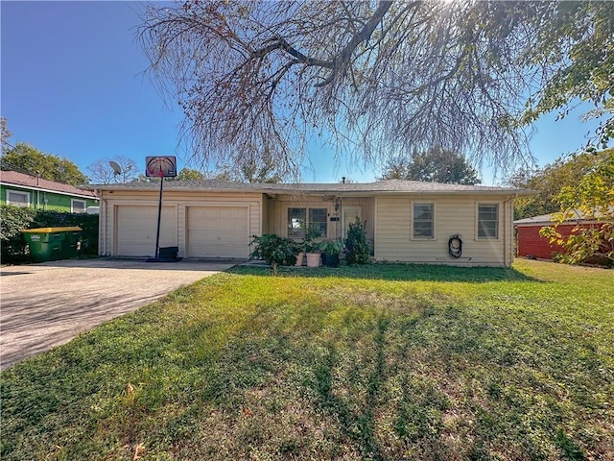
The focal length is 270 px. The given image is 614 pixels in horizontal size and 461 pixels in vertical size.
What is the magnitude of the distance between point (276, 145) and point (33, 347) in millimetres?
3395

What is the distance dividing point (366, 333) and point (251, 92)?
319 centimetres

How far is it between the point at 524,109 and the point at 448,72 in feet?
2.88

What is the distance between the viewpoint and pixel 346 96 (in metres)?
3.32

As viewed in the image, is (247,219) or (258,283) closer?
(258,283)

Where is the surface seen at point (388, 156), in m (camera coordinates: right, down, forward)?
(0.97, -0.89, 3.25)

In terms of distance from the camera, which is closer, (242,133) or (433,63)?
(433,63)

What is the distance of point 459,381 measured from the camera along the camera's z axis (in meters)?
2.29

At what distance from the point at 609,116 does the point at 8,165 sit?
115 feet

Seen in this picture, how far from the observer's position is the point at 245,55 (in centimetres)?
320

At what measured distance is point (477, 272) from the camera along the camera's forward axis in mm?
8008

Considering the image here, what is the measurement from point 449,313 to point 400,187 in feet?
21.2

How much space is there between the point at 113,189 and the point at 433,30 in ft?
35.9

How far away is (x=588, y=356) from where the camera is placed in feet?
8.87

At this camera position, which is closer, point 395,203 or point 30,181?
point 395,203

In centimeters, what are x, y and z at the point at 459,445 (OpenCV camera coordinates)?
(92, 130, 165)

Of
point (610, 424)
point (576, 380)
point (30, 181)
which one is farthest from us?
point (30, 181)

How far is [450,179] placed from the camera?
3.66m

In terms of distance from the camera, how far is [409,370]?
2.45m

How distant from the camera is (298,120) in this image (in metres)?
3.44

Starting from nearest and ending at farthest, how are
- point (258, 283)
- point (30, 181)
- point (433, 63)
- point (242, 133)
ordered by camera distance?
point (433, 63), point (242, 133), point (258, 283), point (30, 181)

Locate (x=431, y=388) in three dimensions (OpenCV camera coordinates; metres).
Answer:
(1.00, 1.27, 2.19)

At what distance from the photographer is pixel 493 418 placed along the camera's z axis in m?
1.87
